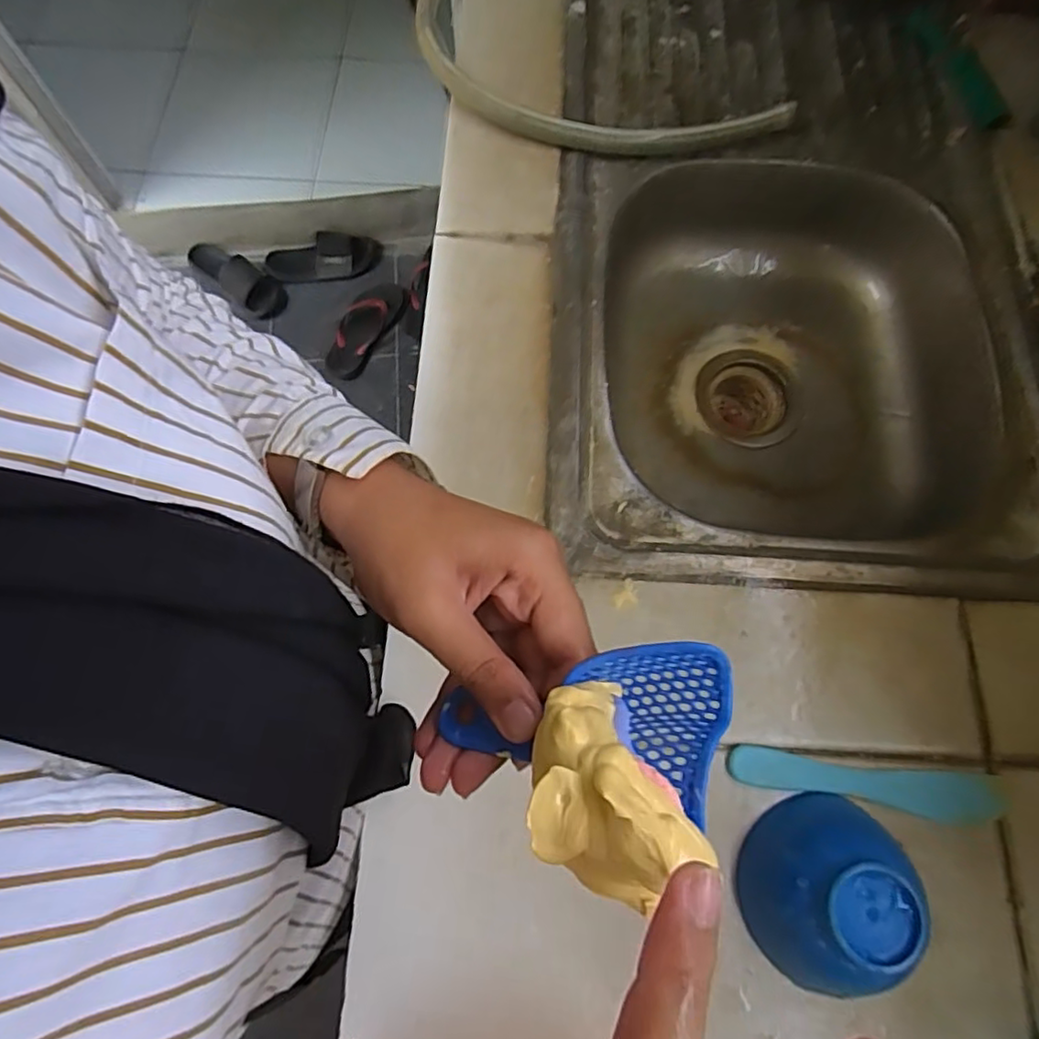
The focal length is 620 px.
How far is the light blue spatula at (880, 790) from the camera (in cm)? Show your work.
Edge pixels: (726, 771), (1001, 803)
Real size ≈ 17.5 cm
Apparent size = √((1001 − 726)² + (803 − 771)²) = 277 px
Distance = focal length × real size ÷ apparent size = 620 × 17.5 ÷ 277 = 39.2 cm
